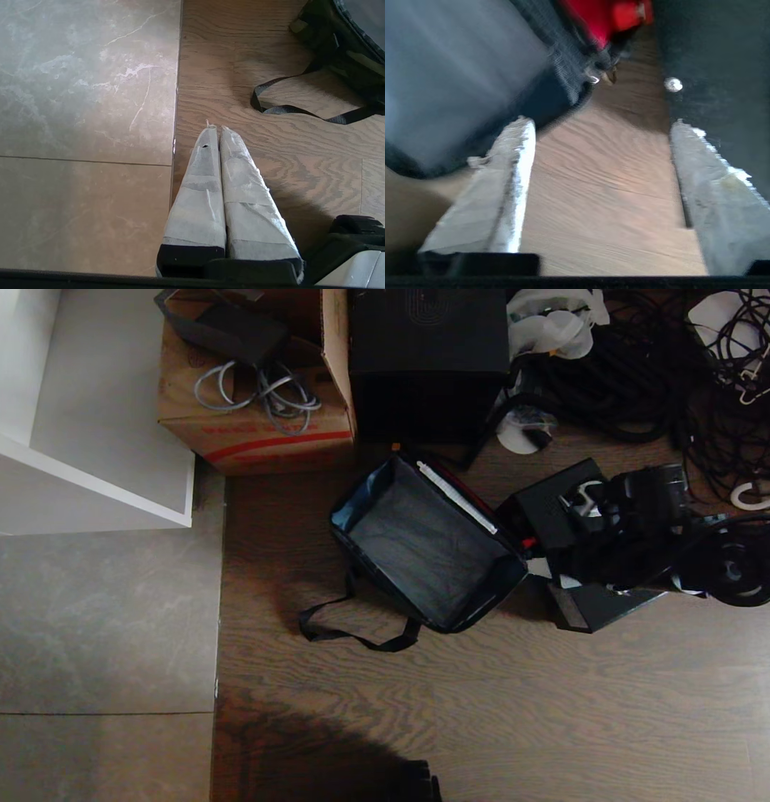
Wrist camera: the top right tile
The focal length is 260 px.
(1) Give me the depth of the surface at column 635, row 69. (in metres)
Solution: 0.307 metres
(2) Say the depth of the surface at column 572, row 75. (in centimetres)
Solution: 16.0 centimetres
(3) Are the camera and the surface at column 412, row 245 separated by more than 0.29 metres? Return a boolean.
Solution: true
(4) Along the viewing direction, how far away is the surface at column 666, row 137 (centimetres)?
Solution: 34.4 centimetres
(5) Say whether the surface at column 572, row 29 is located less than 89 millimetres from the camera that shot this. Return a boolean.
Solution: false
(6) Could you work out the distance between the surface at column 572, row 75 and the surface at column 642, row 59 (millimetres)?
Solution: 171 millimetres
